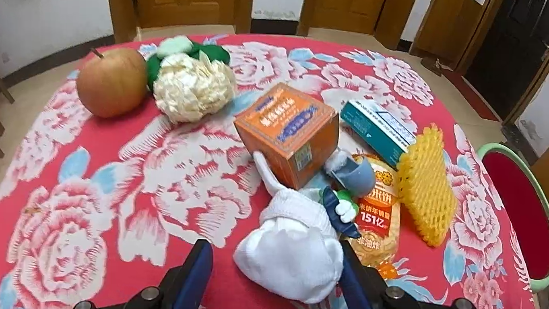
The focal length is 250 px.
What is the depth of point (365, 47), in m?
1.74
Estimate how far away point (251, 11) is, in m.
1.43
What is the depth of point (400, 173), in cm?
14.6
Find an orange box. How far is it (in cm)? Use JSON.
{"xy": [295, 129], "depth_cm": 13.7}
